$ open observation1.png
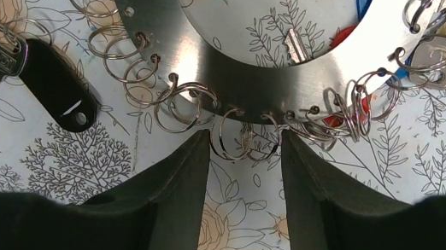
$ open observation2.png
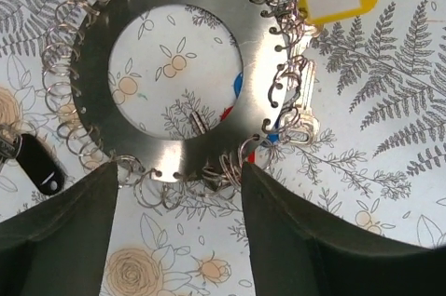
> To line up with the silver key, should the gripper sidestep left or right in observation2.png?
left
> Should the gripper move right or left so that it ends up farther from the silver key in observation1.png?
left
